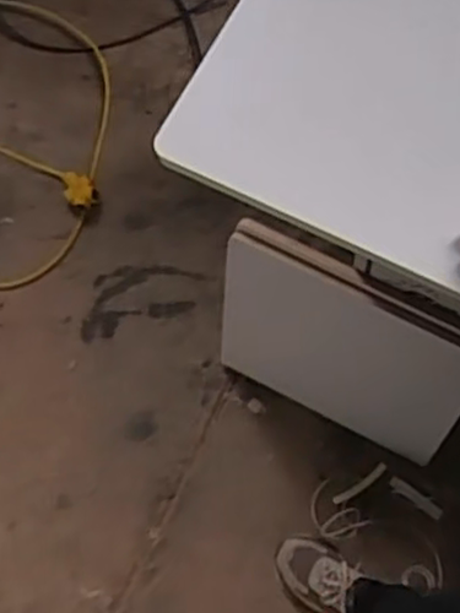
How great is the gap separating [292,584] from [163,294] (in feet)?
2.04

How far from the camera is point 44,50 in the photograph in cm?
192.0

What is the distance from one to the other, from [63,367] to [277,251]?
0.61 meters

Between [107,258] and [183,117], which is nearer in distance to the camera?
[183,117]

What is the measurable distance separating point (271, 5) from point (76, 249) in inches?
37.29

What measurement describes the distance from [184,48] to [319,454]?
971mm

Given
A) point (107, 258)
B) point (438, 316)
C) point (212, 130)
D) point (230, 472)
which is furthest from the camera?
point (107, 258)

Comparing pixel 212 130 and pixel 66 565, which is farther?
pixel 66 565

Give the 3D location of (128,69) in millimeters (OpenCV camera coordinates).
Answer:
(-233, -548, 1882)

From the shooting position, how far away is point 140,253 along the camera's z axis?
5.679 feet

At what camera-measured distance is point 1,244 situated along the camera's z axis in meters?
1.76

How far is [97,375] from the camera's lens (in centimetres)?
164.2

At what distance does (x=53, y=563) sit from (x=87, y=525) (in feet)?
0.29

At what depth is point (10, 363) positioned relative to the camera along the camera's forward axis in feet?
5.46

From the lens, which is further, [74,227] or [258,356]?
[74,227]

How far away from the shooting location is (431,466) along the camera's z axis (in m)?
1.50

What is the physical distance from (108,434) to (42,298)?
0.32 metres

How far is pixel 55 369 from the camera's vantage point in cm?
165.5

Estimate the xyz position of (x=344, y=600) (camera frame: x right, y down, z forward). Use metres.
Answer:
(0.192, 0.491, 1.380)

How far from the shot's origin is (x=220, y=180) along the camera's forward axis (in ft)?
2.79

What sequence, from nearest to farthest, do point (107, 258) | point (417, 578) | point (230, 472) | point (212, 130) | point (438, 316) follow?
point (212, 130) < point (438, 316) < point (417, 578) < point (230, 472) < point (107, 258)

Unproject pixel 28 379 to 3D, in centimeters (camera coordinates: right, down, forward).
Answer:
(-39.3, 14.2, 164.7)

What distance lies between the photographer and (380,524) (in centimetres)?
146.7
